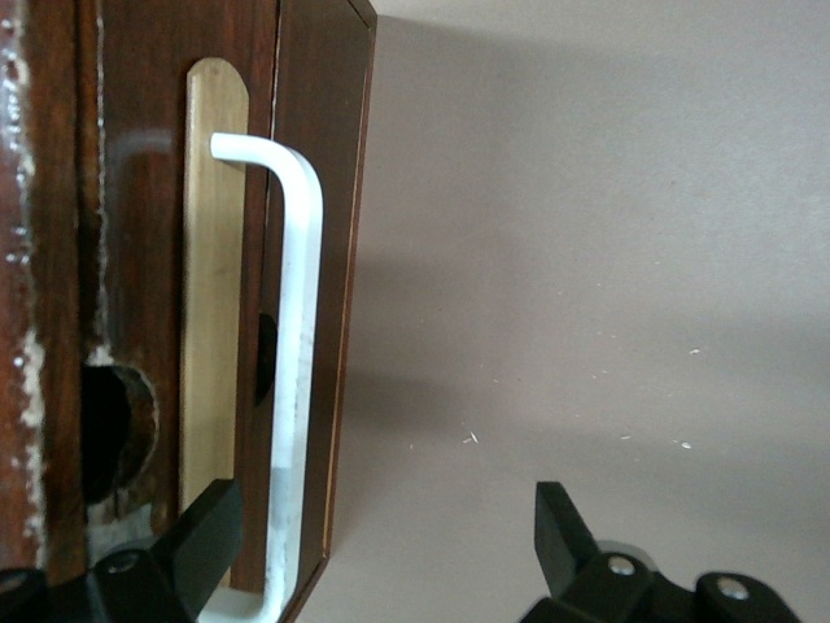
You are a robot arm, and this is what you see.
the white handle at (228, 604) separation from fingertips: 2.6 inches
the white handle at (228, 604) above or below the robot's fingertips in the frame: below
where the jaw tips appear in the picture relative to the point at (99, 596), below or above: above
